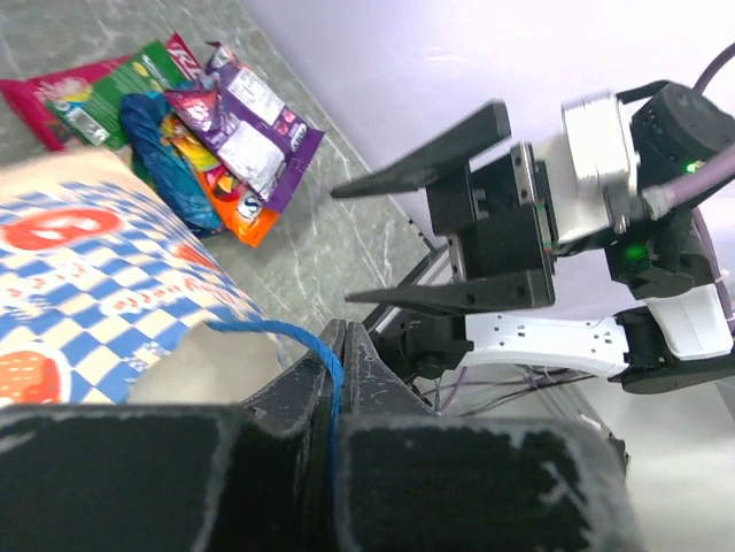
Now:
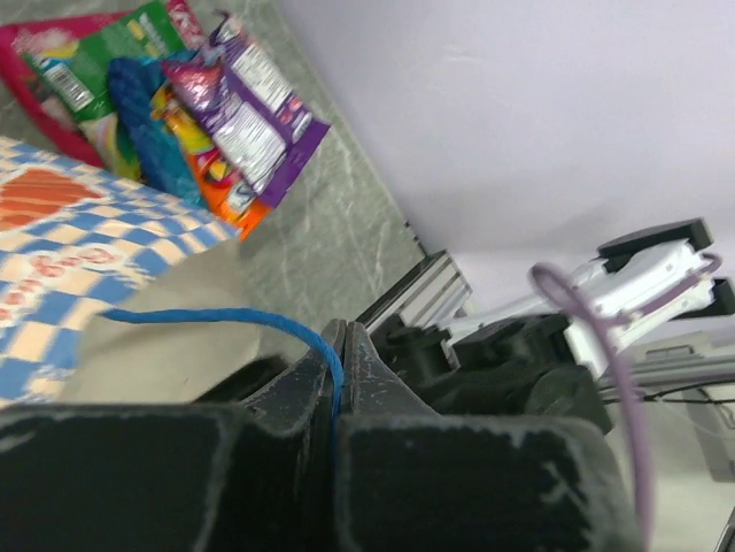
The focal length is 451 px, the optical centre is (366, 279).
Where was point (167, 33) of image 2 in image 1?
[168, 69]
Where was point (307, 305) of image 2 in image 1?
[322, 304]
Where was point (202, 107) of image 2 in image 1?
[205, 128]
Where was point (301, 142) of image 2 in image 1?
[299, 150]
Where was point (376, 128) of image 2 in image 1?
[370, 134]
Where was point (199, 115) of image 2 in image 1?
[203, 136]
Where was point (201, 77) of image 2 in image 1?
[201, 102]
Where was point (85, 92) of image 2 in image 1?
[101, 130]
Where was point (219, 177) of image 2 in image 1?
[228, 190]
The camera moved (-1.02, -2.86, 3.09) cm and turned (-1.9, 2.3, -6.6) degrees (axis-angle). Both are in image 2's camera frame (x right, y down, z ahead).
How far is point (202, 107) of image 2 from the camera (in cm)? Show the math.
Same point in image 1: (205, 128)
Lens distortion: small
Corrected for the turn = (205, 128) rotated by (1.9, -2.3, 6.6) degrees = (202, 90)
Disparity in y = 90 - 107 = -17 px
Pixels from centre = 90 - 279 = -189 px
Depth = (focal length * move down - pixels from centre * move ahead) / disparity = (451 * (-2.86) - (-189) * 3.09) / (-17) = (-1289.86 - (-584.01)) / (-17) = -705.85 / (-17) = 41.5 cm
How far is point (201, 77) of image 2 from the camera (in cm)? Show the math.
Same point in image 1: (201, 102)
Lens distortion: small
Corrected for the turn = (201, 102) rotated by (1.9, -2.3, 6.6) degrees = (201, 62)
Disparity in y = 62 - 77 = -15 px
Pixels from centre = 62 - 279 = -217 px
Depth = (focal length * move down - pixels from centre * move ahead) / disparity = (451 * (-2.86) - (-217) * 3.09) / (-15) = (-1289.86 - (-670.53)) / (-15) = -619.33 / (-15) = 41.3 cm
